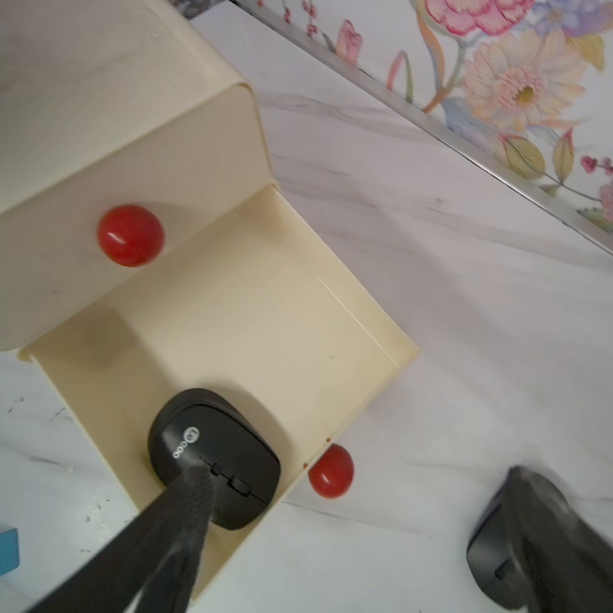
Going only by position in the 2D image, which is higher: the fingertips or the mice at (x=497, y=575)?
the fingertips
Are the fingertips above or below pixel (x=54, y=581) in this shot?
above
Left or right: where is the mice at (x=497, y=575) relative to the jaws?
right
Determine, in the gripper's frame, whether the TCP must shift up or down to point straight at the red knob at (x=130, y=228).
up
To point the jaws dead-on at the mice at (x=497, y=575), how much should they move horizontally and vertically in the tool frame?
right: 0.109 m, then down: 0.214 m
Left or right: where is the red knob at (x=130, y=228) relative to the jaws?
left
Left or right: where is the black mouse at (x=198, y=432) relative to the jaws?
left
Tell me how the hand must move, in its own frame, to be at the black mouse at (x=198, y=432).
left: 0.108 m, then down: 0.095 m, then forward: 0.106 m
